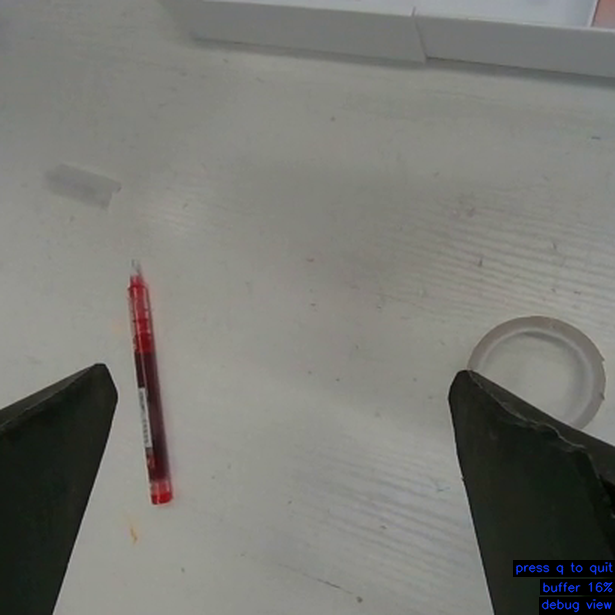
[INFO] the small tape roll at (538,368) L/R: Right
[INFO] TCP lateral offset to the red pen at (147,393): 7.4 cm to the left
